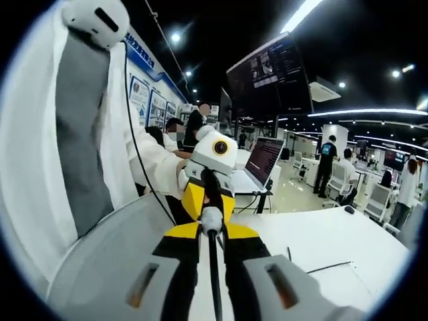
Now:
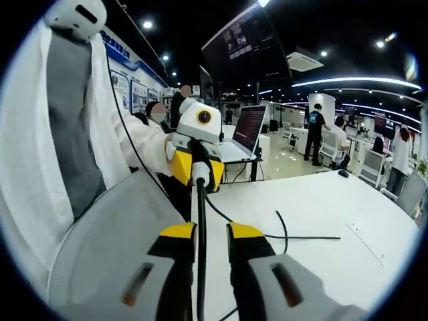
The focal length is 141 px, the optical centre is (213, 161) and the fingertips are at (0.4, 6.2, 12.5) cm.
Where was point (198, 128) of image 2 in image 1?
[213, 158]
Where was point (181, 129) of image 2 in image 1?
[196, 157]
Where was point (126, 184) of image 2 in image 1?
[134, 206]
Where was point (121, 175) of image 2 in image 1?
[128, 195]
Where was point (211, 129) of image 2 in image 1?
[226, 160]
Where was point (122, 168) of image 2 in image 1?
[129, 188]
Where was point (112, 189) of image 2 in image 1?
[120, 210]
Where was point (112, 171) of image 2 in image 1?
[120, 191]
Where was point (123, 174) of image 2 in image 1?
[130, 195]
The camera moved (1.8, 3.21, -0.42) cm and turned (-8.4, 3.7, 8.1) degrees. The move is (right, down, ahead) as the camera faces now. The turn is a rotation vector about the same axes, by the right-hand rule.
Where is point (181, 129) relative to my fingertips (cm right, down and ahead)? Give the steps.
Same point in image 1: (196, 157)
Lens distortion: too large to triangulate
Depth ≈ 24.1 cm
Right of the camera ≈ -5.7 cm
Down from the camera ≈ -5.7 cm
Offset = (right, down, depth) − fingertips = (-5.7, -5.7, 24.1) − (0.4, 6.2, 12.5) = (-6.1, -11.9, 11.6) cm
If I closed now, would that point be between the fingertips? no
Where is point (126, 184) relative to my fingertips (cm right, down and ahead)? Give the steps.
Same point in image 1: (134, 206)
Lens distortion: too large to triangulate
Depth ≈ 25.2 cm
Right of the camera ≈ -18.2 cm
Down from the camera ≈ 4.8 cm
Offset = (right, down, depth) − fingertips = (-18.2, 4.8, 25.2) − (0.4, 6.2, 12.5) = (-18.6, -1.4, 12.7) cm
If I closed now, would that point be between the fingertips? no
